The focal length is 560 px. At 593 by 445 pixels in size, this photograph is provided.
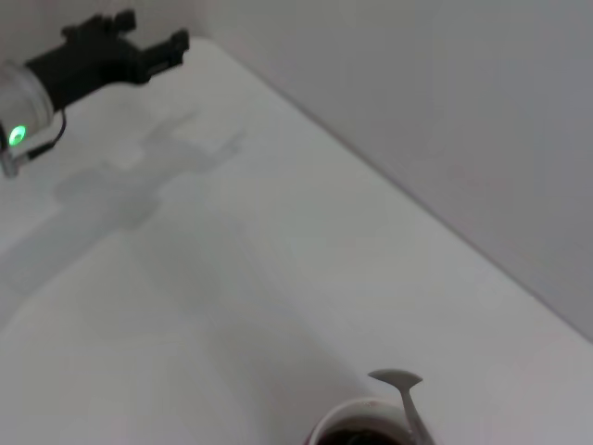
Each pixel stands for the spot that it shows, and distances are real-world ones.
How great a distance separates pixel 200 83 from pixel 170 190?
0.619 ft

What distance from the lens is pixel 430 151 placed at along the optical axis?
1.678 feet

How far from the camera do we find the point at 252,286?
48.5 centimetres

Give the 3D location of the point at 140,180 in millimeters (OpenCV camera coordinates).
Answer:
(-163, -44, 564)

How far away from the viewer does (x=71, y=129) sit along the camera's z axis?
24.00 inches

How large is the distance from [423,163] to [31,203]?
1.216 ft

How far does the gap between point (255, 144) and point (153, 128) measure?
0.11 m

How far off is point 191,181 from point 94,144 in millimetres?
118

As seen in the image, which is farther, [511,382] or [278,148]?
[278,148]

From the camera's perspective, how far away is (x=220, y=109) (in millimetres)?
655

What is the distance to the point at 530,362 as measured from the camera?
0.46 meters

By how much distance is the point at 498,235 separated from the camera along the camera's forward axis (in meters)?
0.49

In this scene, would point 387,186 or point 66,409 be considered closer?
point 66,409

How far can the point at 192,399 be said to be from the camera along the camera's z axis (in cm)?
41.2

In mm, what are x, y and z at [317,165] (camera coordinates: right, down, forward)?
(16, -63, 601)

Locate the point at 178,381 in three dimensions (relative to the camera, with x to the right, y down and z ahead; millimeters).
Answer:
(-93, 118, 421)

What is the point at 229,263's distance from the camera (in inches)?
19.70

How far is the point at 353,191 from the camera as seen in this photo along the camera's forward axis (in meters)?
0.58

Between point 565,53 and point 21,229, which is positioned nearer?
point 565,53

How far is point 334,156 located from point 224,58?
22.6 cm

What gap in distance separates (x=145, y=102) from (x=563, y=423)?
527 millimetres
